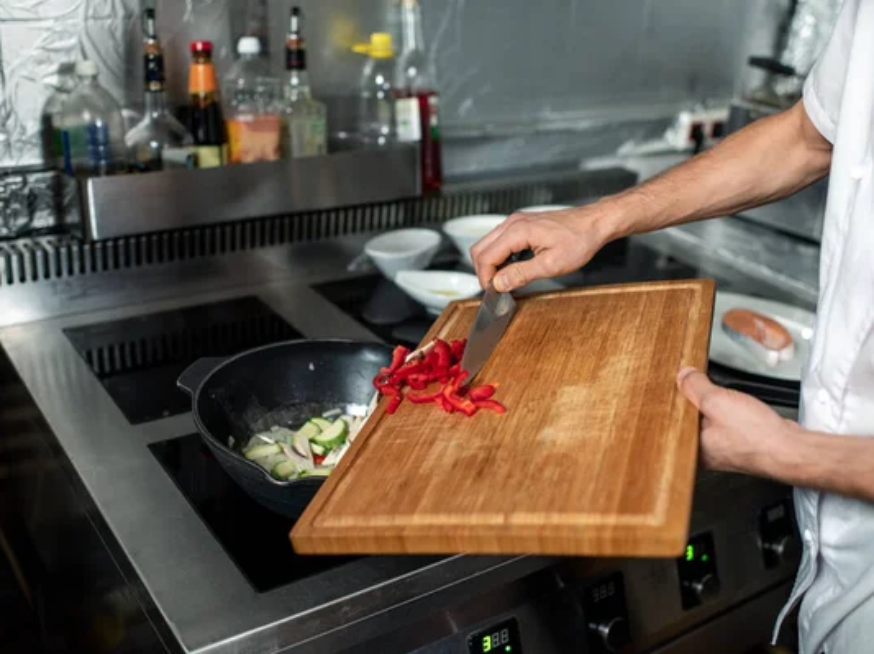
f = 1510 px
> Does the glass bottle at (158, 120) fit in 0.2 metres of space side to side?
(1) No
(2) Yes
2
> what is distance between the glass bottle at (158, 120) and the bottle with black cap at (300, 100)
(1) 0.3 metres
(2) 0.5 metres
(3) 0.1 metres
(4) 0.2 metres
1
> Does the bottle with black cap at (300, 100) have a width larger than 0.16 metres?
(1) No
(2) Yes
1
> Please estimate the real-world length of the bottle with black cap at (300, 100), taking its longest visible dimension.
(1) 0.2 metres
(2) 0.3 metres
2
